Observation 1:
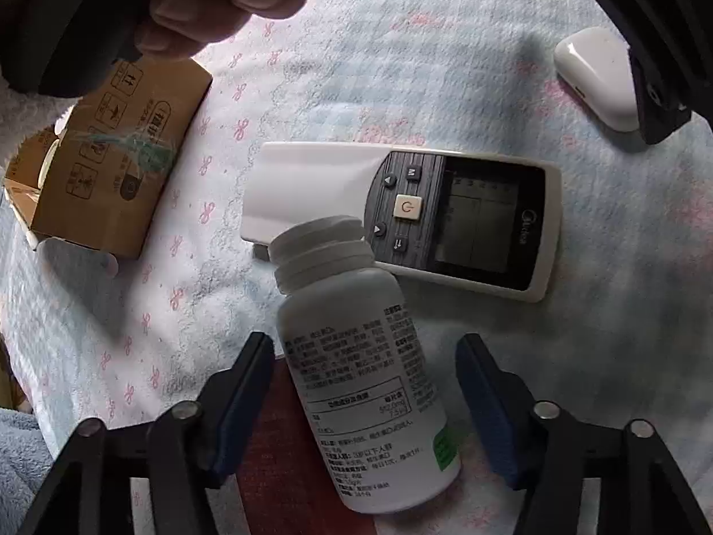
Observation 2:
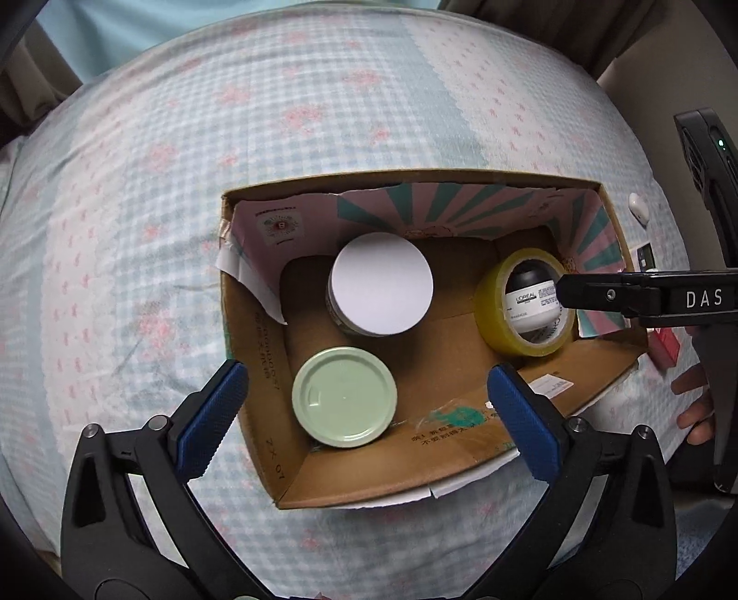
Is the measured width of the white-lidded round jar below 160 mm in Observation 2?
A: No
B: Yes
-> B
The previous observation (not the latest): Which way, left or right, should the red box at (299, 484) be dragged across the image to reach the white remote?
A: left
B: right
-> B
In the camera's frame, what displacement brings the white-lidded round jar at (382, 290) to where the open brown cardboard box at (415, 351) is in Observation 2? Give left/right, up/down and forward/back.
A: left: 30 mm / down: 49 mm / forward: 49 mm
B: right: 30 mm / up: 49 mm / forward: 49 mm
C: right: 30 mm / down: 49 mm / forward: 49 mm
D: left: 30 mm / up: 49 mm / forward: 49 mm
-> C
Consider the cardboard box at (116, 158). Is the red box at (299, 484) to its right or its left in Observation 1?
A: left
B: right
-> B
